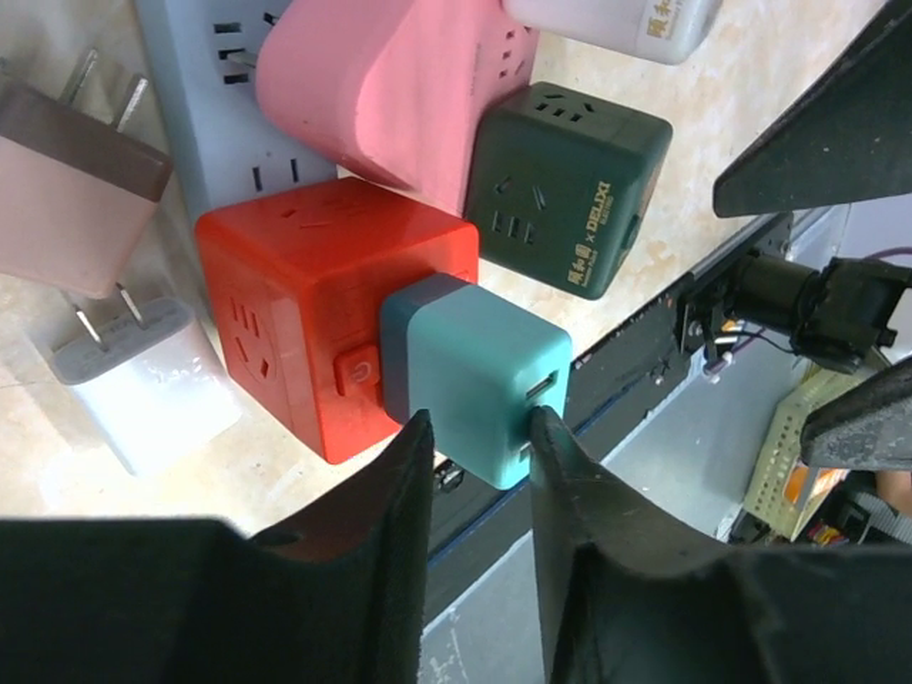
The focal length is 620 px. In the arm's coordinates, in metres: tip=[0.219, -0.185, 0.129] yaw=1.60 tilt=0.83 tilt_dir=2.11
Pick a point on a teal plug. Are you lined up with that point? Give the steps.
Teal plug: at (475, 356)
Spot straight below the gripper: (483, 422)
Error right in the image ≈ -0.002 m
Error up in the image ≈ 0.019 m
Image right, in the arm's axes = (cos(yaw), sin(yaw)) = (cos(1.60), sin(1.60)) = (-0.029, 1.000)
Image up, in the arm's axes = (-sin(yaw), cos(yaw)) = (-1.000, -0.029)
Move = error right × image right + error up × image up = -0.002 × (-0.029, 1.000) + 0.019 × (-1.000, -0.029) = (-0.019, -0.003) m
Target = tip + move = (0.219, -0.185) + (-0.019, -0.003) = (0.200, -0.188) m
Length of the move = √((-0.019)² + (-0.003)²) = 0.019 m
Lined up (within 0.02 m)? 0.019 < 0.02, so yes
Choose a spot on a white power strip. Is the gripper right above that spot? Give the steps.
White power strip: at (240, 163)
Spot straight below the gripper: (483, 422)
Error right in the image ≈ -0.010 m
Error up in the image ≈ 0.048 m
Image right, in the arm's axes = (cos(yaw), sin(yaw)) = (cos(1.60), sin(1.60)) = (-0.029, 1.000)
Image up, in the arm's axes = (-sin(yaw), cos(yaw)) = (-1.000, -0.029)
Move = error right × image right + error up × image up = -0.010 × (-0.029, 1.000) + 0.048 × (-1.000, -0.029) = (-0.048, -0.011) m
Target = tip + move = (0.219, -0.185) + (-0.048, -0.011) = (0.171, -0.196) m
Length of the move = √((-0.048)² + (-0.011)²) = 0.049 m
Lined up (within 0.02 m)? 0.049 ≥ 0.02, so no
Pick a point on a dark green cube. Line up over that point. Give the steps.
Dark green cube: at (567, 148)
Spot straight below the gripper: (483, 422)
Error right in the image ≈ 0.075 m
Error up in the image ≈ 0.049 m
Image right, in the arm's axes = (cos(yaw), sin(yaw)) = (cos(1.60), sin(1.60)) = (-0.029, 1.000)
Image up, in the arm's axes = (-sin(yaw), cos(yaw)) = (-1.000, -0.029)
Move = error right × image right + error up × image up = 0.075 × (-0.029, 1.000) + 0.049 × (-1.000, -0.029) = (-0.051, 0.074) m
Target = tip + move = (0.219, -0.185) + (-0.051, 0.074) = (0.168, -0.111) m
Length of the move = √((-0.051)² + 0.074²) = 0.090 m
Lined up before moving (within 0.02 m)? 0.090 ≥ 0.02, so no
